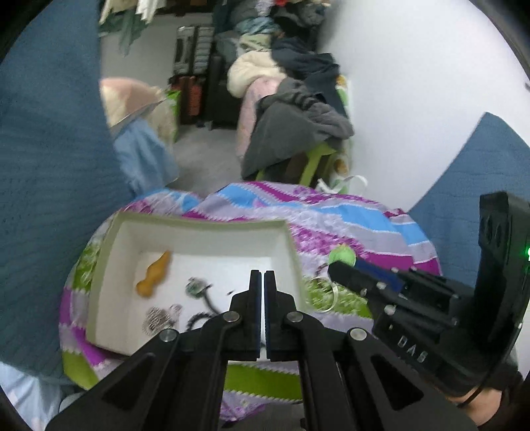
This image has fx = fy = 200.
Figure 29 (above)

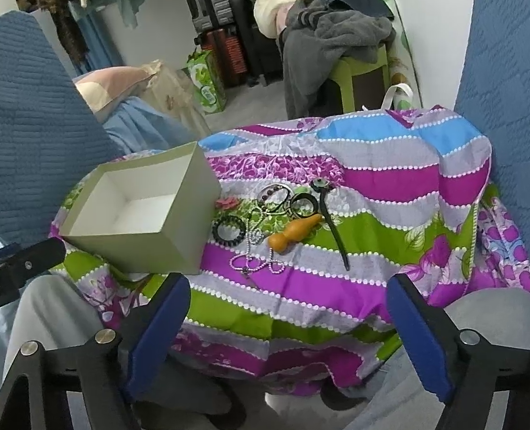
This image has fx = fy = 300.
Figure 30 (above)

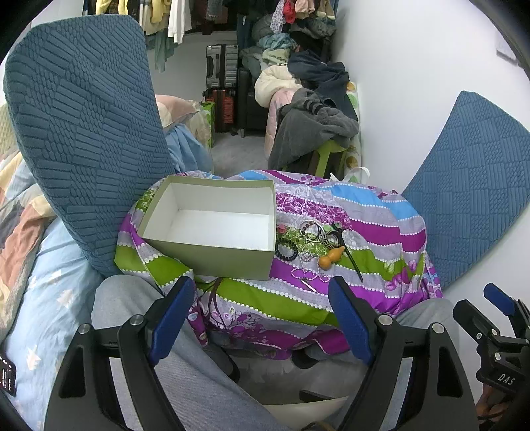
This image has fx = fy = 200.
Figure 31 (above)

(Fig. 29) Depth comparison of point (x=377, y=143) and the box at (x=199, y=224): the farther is point (x=377, y=143).
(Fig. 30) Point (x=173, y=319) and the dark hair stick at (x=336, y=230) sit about 33.6cm from each other.
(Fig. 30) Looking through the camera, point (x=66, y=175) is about 48.5cm away.
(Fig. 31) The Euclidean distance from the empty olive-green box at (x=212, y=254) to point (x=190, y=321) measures 12.3cm.
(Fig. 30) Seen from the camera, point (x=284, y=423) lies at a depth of 57.6cm.
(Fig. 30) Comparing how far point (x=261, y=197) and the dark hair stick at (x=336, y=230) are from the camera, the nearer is the dark hair stick at (x=336, y=230).
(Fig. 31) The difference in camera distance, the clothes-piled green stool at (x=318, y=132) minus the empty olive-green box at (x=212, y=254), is 45.6cm.
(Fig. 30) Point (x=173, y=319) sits 10.3cm from the camera.
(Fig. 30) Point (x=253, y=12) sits 137.0cm from the camera.
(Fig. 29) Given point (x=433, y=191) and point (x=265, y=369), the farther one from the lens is point (x=433, y=191).
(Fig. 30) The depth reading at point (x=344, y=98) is 83.6cm.
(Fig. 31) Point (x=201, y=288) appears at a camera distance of 36.4cm.
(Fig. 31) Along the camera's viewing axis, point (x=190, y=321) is 29.9cm out.
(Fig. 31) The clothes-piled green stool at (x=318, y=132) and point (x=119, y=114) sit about 74.2cm from each other.
